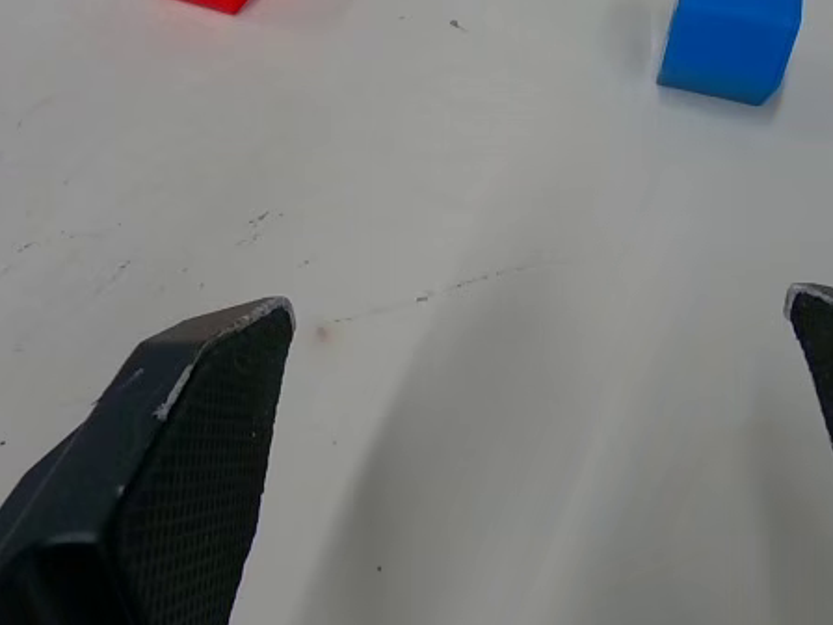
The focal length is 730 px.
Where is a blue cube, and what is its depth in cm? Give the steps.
Position in the image: (731, 28)
Opposite edges: (672, 20), (792, 46)
Size in the image = √((792 - 672)² + (46 - 20)²) = 123 px
True size ≈ 2.9 cm
Distance = focal length × true size / size in the image = 730 × 2.9 / 123 = 17.2 cm
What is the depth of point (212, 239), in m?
0.170
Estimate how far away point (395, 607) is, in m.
0.126
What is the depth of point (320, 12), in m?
0.213
